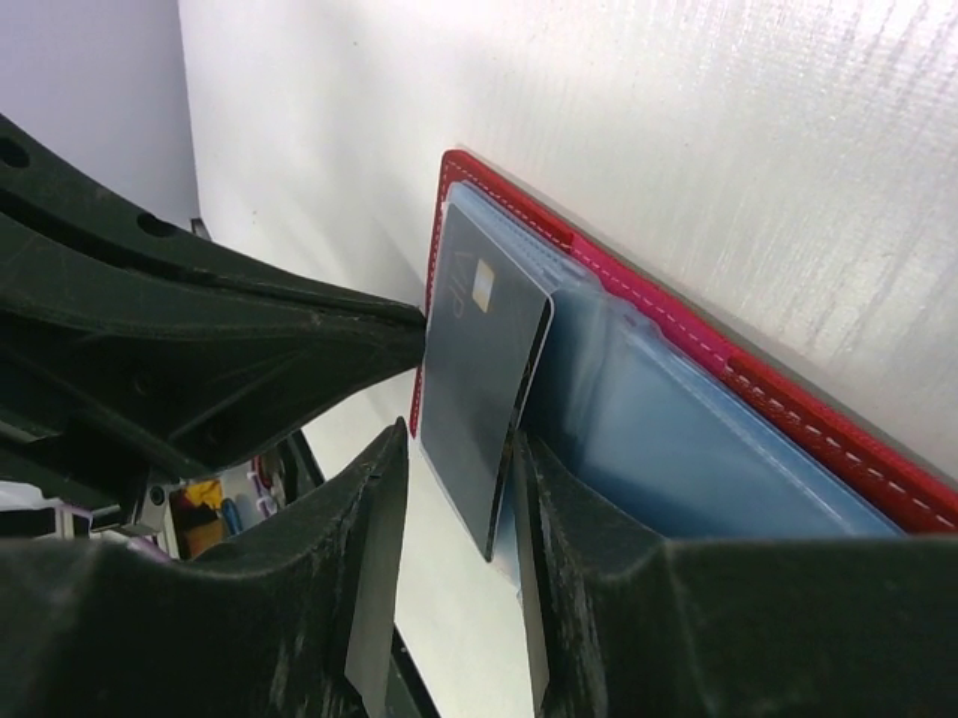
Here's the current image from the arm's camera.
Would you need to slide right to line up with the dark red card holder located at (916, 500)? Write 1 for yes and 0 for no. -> 1
